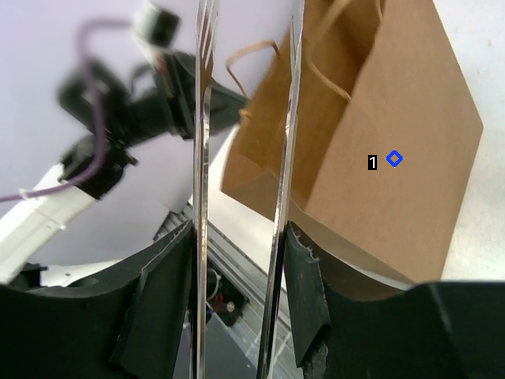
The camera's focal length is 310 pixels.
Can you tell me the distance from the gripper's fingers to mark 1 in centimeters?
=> 19 cm
